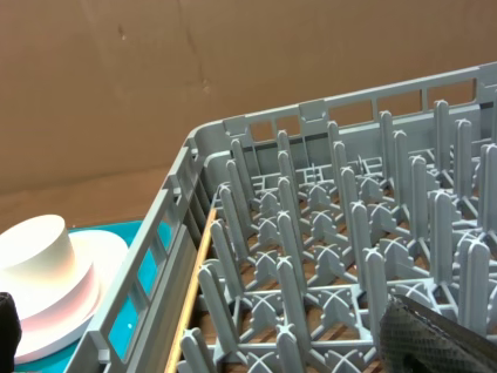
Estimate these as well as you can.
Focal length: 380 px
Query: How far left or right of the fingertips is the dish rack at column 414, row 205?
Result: 7.2 inches to the right, roughly.
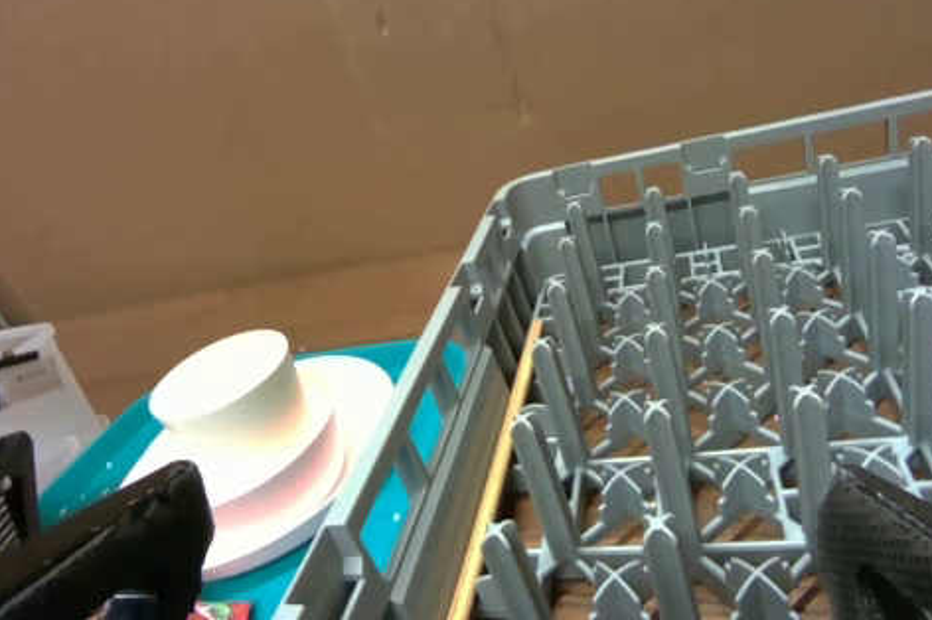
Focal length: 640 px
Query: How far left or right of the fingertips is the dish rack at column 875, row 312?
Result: 7.2 inches to the right, roughly.
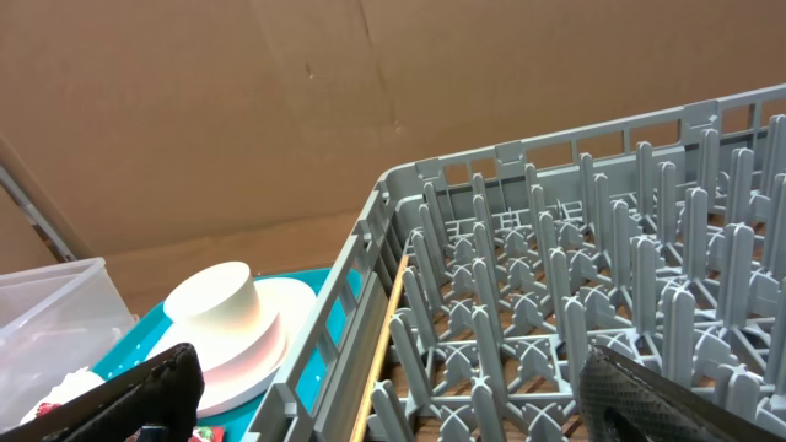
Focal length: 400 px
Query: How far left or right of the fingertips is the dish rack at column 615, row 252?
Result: 7.2 inches to the right, roughly.
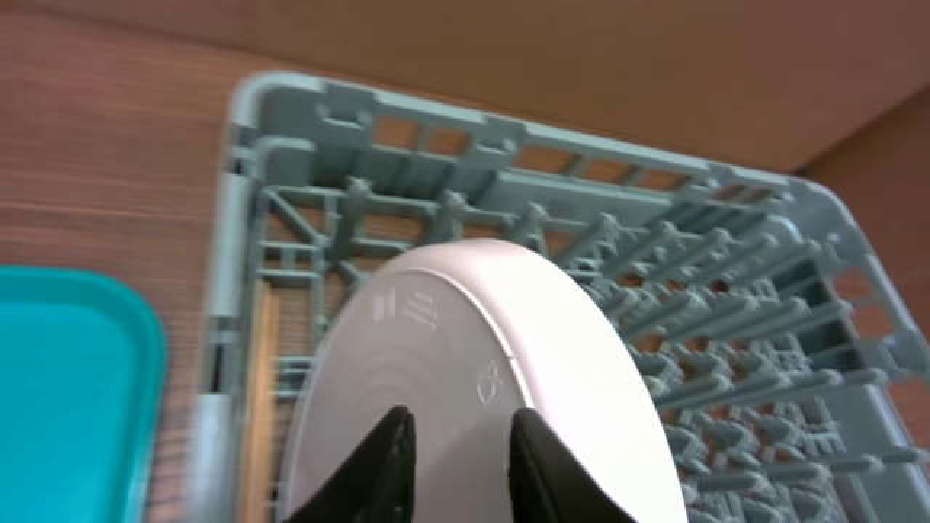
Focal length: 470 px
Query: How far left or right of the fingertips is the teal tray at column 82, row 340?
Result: 7.7 inches to the left, roughly.
